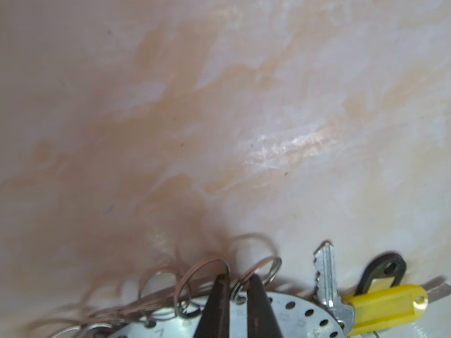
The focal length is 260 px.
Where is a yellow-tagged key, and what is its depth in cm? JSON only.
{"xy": [393, 307], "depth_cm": 12.5}
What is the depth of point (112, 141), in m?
0.075
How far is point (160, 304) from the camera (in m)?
0.100
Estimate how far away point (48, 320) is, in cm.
9.3
